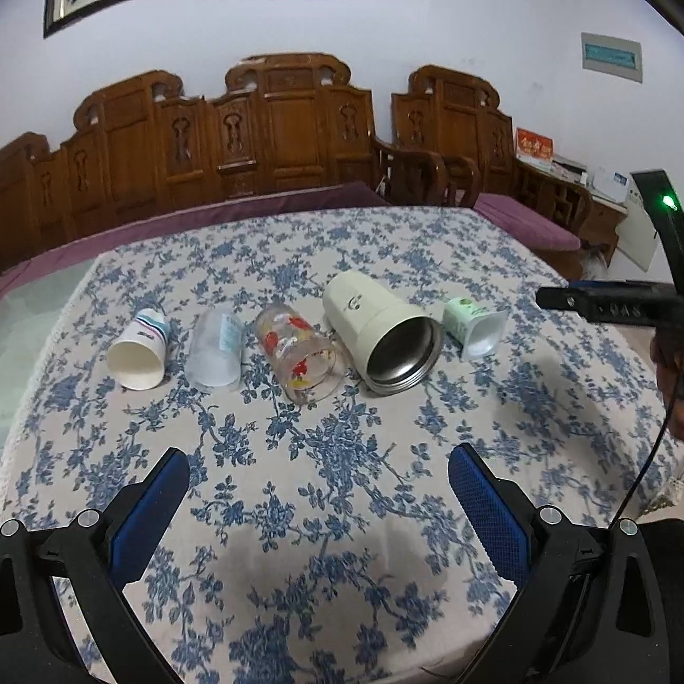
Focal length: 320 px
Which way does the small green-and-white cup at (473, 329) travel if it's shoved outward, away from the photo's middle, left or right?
right
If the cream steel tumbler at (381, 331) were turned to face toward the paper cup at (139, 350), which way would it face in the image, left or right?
left
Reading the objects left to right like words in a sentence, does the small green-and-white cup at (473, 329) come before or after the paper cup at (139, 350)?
after
